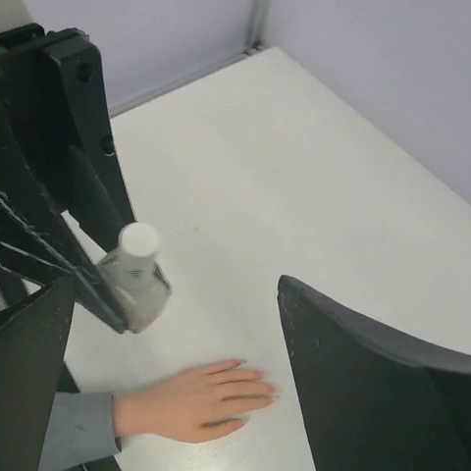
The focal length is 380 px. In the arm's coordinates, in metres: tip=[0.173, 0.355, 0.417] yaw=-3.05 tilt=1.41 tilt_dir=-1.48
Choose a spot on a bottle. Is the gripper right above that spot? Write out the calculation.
Bottle: pixel (129, 269)
Going straight down, the gripper lands at: (173, 404)
Gap right in the image ≈ -0.018 m
Gap up in the image ≈ 0.008 m
Image right, in the arm's axes = (cos(yaw), sin(yaw)) = (cos(-3.05), sin(-3.05)) = (-0.996, -0.091)
Image up, in the arm's axes = (-sin(yaw), cos(yaw)) = (0.091, -0.996)
Move = gap right * image right + gap up * image up = -0.018 * (-0.996, -0.091) + 0.008 * (0.091, -0.996) = (0.019, -0.006) m
Target = tip + move = (0.173, 0.355) + (0.019, -0.006) = (0.192, 0.349) m
Distance to move = sqrt(0.019^2 + (-0.006)^2) = 0.01992 m
Lined up (within 0.02 m)? 0.01992 < 0.02, so yes
